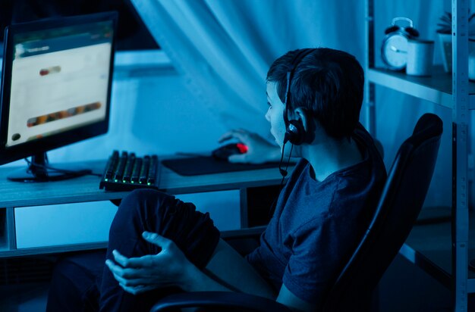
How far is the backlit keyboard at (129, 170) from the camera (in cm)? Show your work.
Edge pixels: (104, 170), (158, 170)
Real size ~ 14.5 cm
Size in pixels = 158 - 104 = 54 px
Focal length ~ 1040 px
Distance from the camera = focal length * real size / size in pixels = 1040 * 14.5 / 54 = 279.3 cm
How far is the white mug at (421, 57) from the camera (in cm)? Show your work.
Edge pixels: (419, 39), (419, 76)
Real size ~ 10.0 cm
Size in pixels = 76 - 39 = 37 px
Distance from the camera = focal length * real size / size in pixels = 1040 * 10.0 / 37 = 281.1 cm
